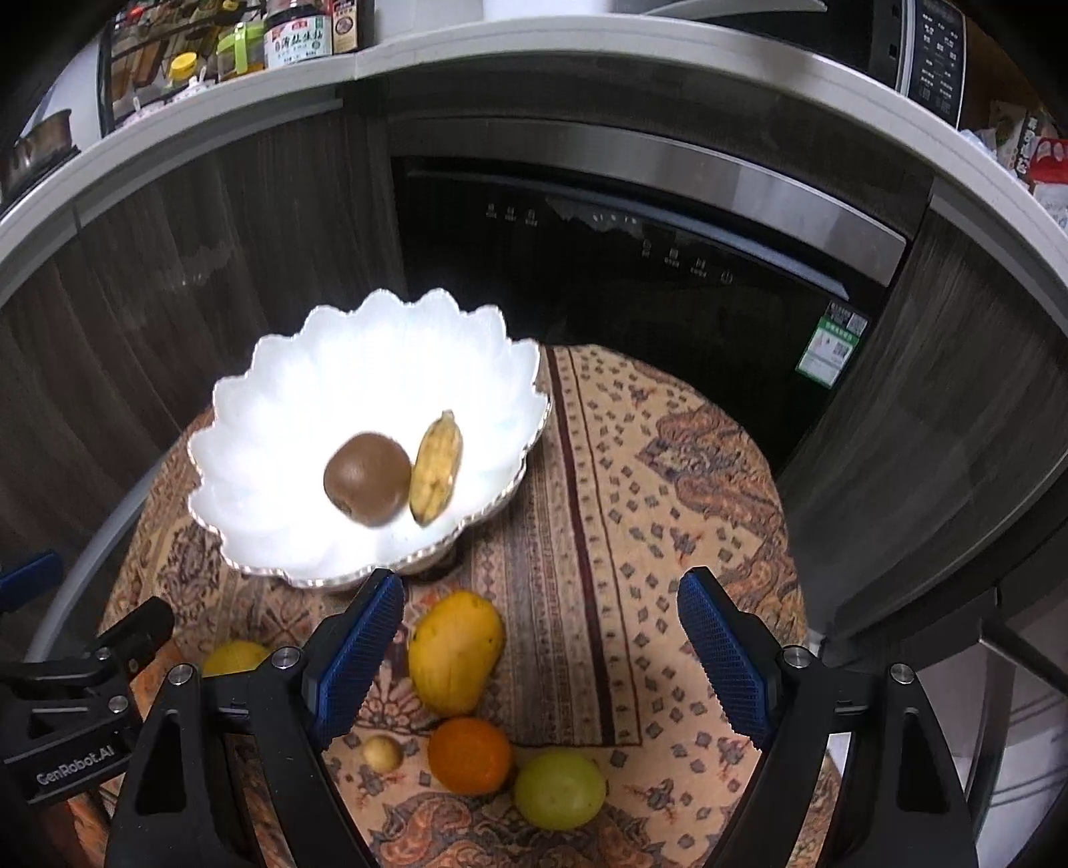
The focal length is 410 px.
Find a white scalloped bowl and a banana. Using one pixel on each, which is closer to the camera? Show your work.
White scalloped bowl: pixel (384, 366), depth ≈ 35.6 cm
Banana: pixel (435, 468), depth ≈ 27.6 cm
Depths: 27.6 < 35.6
Closer to the camera: banana
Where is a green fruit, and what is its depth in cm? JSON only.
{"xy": [558, 794], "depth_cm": 14.9}
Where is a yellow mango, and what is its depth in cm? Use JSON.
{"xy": [454, 646], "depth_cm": 20.4}
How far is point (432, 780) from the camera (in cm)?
17.9
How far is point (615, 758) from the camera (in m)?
0.19
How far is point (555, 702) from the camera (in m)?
0.21
